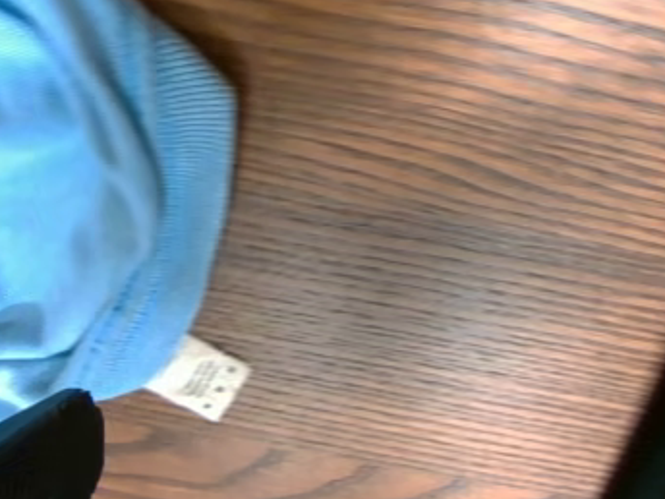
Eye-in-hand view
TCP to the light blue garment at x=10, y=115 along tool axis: 0.079m
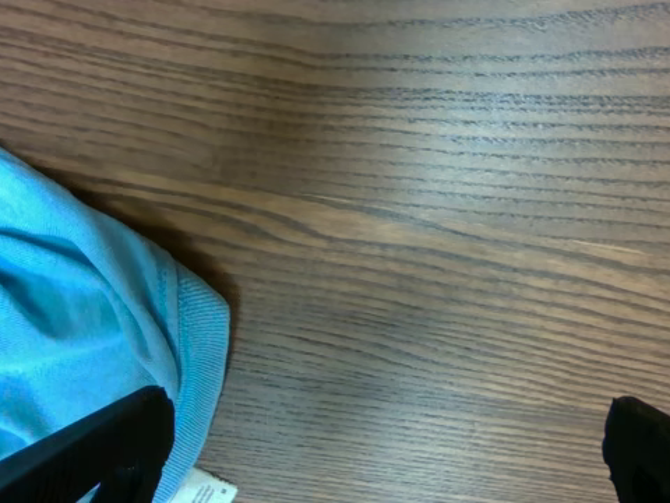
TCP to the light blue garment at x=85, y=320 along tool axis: 0.070m
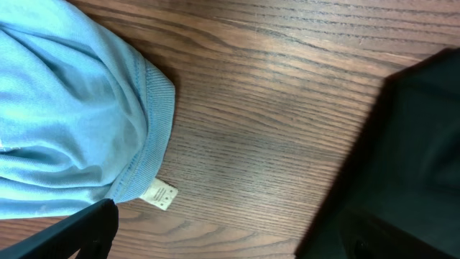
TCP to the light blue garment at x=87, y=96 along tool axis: 0.077m
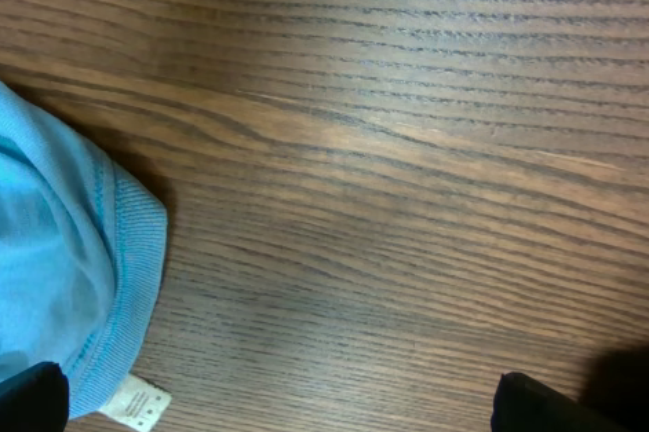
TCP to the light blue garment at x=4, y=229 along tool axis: 0.075m
